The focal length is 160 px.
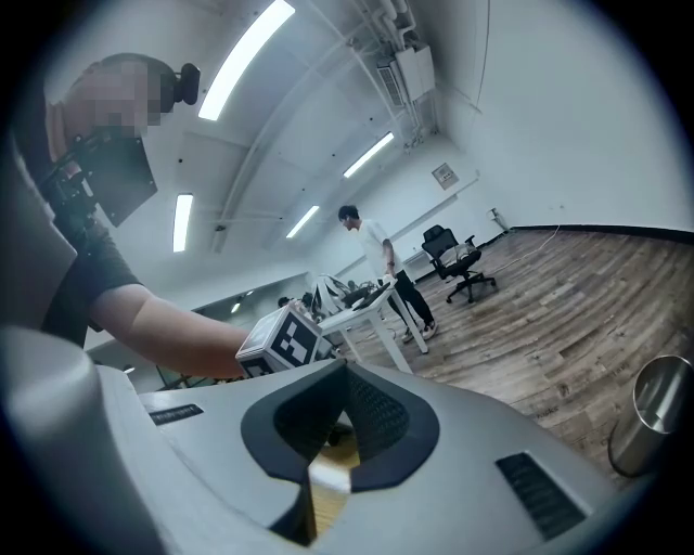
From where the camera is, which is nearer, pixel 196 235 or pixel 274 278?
pixel 196 235

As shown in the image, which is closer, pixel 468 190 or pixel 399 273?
pixel 399 273

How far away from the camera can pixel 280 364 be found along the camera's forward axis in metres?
0.15

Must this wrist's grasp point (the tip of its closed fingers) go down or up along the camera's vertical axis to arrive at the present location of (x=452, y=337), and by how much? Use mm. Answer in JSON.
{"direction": "down", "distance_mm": 548}

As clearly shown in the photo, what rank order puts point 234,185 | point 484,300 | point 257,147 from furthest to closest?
point 234,185
point 257,147
point 484,300

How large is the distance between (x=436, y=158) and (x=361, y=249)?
131.83 inches

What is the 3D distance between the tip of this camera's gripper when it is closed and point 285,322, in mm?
96

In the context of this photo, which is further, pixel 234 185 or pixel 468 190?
pixel 468 190

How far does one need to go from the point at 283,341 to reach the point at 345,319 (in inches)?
38.13

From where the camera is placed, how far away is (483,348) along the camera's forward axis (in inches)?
38.12

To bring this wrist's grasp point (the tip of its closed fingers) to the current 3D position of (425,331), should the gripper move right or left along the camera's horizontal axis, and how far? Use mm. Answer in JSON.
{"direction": "right", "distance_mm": 965}

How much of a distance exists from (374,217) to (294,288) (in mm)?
3707

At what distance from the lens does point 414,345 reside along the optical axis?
167.5 centimetres

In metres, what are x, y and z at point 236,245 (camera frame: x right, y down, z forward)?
(-3.054, -0.884, 4.196)

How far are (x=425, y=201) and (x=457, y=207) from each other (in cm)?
83.0

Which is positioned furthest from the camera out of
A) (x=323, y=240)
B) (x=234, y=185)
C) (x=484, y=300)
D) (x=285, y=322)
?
(x=323, y=240)

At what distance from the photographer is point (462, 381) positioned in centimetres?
84.8

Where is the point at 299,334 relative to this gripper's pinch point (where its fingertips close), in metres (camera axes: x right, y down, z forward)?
(-0.046, 0.019, 0.084)

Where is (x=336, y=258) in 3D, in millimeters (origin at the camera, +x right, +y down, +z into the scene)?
(-206, -607, 5594)

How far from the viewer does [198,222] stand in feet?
9.06

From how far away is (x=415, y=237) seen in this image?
4.21m

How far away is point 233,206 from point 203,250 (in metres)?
1.69

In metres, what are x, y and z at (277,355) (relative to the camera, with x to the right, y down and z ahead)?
(-0.067, 0.081, 0.151)

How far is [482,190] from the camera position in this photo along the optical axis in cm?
300.5

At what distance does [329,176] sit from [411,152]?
240.1 centimetres

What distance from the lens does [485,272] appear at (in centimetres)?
211.5

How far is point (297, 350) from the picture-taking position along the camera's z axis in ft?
0.58
